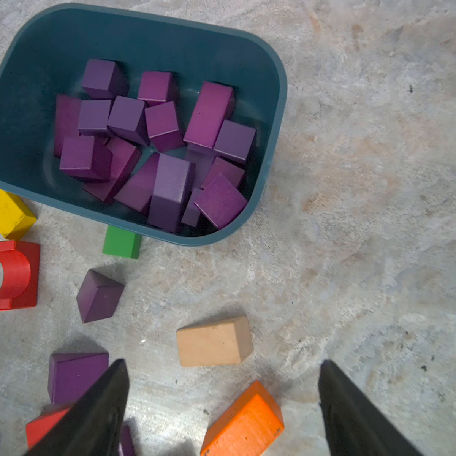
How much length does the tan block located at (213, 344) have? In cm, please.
Roughly 6.0 cm.
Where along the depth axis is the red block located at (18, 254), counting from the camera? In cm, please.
Roughly 23.6 cm.
